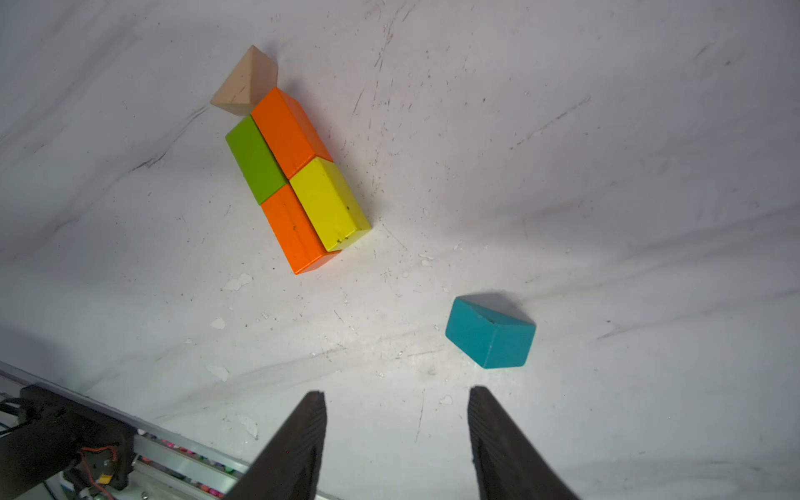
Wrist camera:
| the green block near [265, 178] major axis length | 6.0 cm |
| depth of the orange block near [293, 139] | 20.9 cm |
